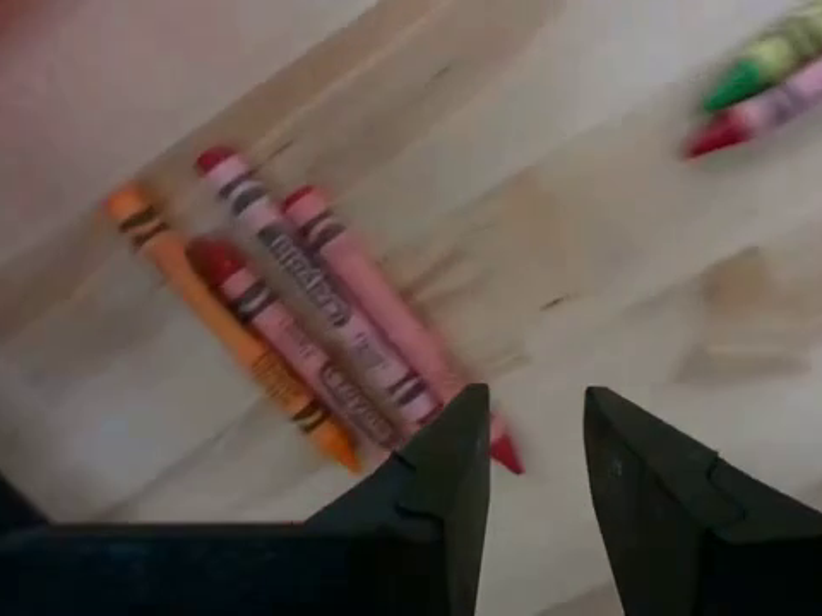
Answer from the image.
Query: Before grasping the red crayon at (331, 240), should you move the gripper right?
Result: no
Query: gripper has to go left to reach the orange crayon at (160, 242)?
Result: yes
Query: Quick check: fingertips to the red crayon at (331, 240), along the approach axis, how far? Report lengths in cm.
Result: 3 cm
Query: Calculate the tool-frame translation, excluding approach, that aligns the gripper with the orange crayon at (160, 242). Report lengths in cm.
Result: 9 cm left, 3 cm up
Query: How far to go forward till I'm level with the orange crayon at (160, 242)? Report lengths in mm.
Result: 34 mm
